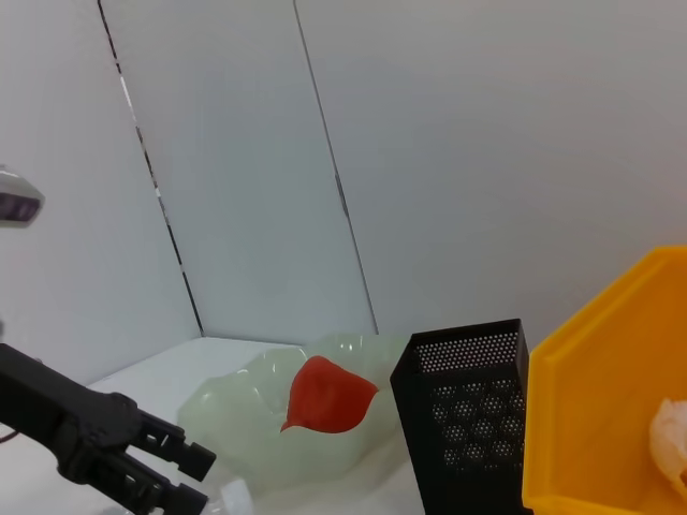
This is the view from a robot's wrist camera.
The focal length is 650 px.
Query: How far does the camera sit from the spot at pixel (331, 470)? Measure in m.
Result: 0.483 metres
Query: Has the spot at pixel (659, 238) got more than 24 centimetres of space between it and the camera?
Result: yep
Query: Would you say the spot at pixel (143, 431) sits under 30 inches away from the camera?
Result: yep
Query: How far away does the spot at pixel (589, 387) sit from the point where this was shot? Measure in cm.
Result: 33.6 centimetres
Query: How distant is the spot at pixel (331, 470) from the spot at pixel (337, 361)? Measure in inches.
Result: 6.1 inches
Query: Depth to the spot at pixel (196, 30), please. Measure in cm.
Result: 77.4 centimetres
